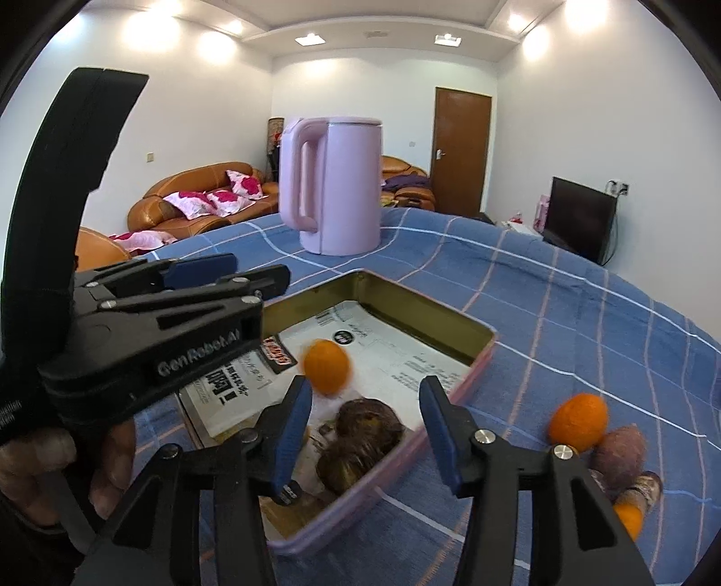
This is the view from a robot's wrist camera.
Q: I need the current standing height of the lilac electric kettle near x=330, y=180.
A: about 19.1 cm
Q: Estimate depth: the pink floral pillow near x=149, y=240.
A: about 109.1 cm
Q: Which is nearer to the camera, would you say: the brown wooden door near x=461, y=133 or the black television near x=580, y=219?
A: the black television
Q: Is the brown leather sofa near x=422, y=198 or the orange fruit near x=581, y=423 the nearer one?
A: the orange fruit
